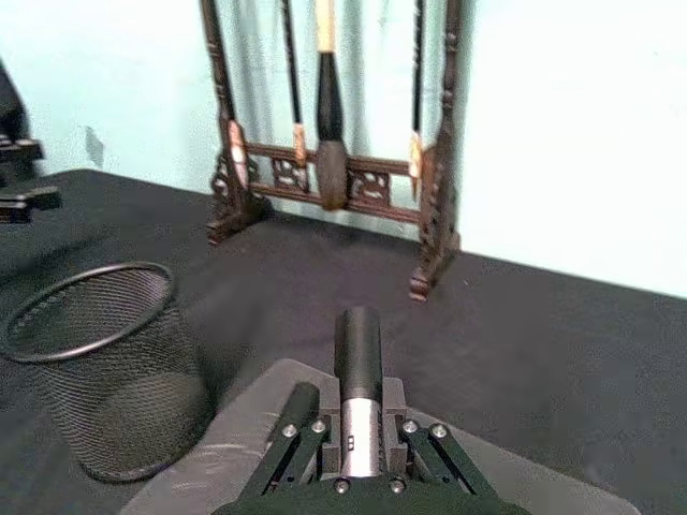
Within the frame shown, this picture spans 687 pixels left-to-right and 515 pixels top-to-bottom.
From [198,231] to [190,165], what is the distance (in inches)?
6.39

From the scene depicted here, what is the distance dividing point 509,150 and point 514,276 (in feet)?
0.374

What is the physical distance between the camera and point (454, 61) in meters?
0.311

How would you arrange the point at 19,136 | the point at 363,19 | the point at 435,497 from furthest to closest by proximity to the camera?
the point at 19,136 → the point at 363,19 → the point at 435,497

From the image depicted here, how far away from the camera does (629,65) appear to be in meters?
0.298

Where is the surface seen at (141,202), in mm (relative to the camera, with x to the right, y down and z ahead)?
(-298, -83, 629)

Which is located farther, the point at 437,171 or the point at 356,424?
the point at 437,171

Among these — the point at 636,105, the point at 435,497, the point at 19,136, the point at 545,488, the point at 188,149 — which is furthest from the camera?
the point at 19,136

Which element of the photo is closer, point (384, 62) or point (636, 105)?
point (636, 105)

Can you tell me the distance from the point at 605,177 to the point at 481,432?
230 mm

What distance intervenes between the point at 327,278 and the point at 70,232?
0.373m

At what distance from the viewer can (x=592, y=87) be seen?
31.6 cm

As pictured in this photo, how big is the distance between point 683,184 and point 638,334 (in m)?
0.117

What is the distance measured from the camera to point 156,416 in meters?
0.226

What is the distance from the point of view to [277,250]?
1.528 ft

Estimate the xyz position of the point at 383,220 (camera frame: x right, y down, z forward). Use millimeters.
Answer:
(49, -43, 485)

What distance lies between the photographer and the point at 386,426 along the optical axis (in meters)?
0.141

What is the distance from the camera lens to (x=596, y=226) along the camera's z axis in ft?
1.171

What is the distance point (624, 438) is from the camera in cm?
23.8

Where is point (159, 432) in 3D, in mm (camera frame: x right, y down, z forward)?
(-100, 97, 231)

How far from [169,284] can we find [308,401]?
0.107 m

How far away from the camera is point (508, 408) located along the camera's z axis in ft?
0.861

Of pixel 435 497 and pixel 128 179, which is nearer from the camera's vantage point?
pixel 435 497
